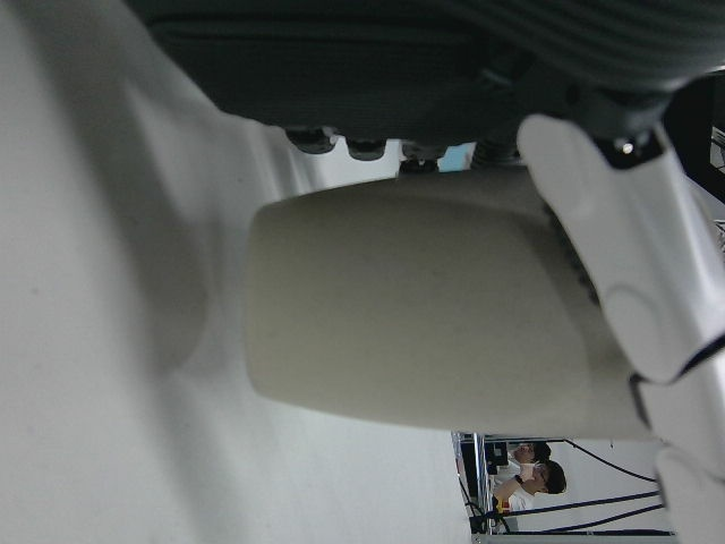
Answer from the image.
The camera is separated from pixel 349,98 by 9 cm.
The extra depth of pixel 244,231 over pixel 171,57 is 10 cm.
Pixel 416,230 appears at a camera distance of 11 cm.
